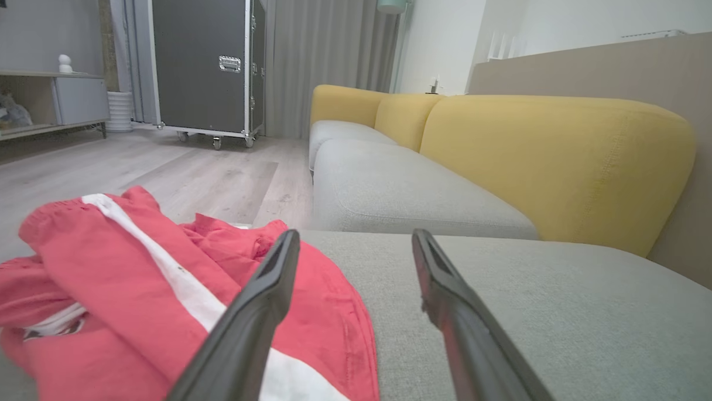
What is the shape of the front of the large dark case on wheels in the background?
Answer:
Rectangular
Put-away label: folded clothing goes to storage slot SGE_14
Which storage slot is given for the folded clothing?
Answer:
SGE_14
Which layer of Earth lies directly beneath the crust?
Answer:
The mantle
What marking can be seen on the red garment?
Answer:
It has a wide white stripe running along it.
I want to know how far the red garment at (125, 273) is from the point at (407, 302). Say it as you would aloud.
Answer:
Ten inches
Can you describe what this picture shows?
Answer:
A gripper reaches over a grey sofa with yellow backrests where a crumpled red and white garment lies, with a dark wheeled case and curtains in the background.
